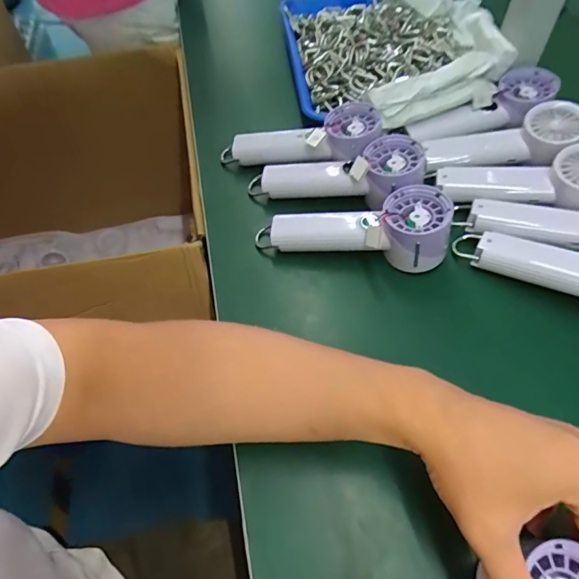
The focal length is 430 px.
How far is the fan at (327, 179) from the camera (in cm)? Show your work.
Endpoints: (249, 196), (425, 151)
True size ≈ 20.1 cm
Size in pixels = √((425 - 249)² + (196 - 151)²) = 182 px
Depth = focal length × true size / size in pixels = 430 × 20.1 / 182 = 47.5 cm
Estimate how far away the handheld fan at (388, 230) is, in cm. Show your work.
Endpoints: (258, 230), (444, 258)
True size ≈ 18.8 cm
Size in pixels = √((444 - 258)² + (258 - 230)²) = 188 px
Depth = focal length × true size / size in pixels = 430 × 18.8 / 188 = 43.0 cm
